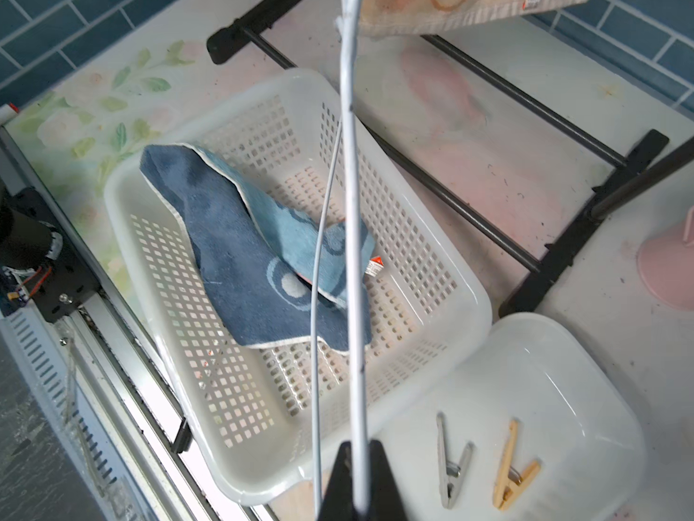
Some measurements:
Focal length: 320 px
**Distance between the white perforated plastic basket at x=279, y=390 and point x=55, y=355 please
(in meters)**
It comes to 0.288 meters.

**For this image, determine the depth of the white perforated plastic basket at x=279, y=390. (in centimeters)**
About 36.3 centimeters.

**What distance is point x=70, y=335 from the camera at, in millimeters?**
403 millimeters, roughly.

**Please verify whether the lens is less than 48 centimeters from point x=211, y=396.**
Yep.

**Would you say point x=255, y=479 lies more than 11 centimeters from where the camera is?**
Yep.

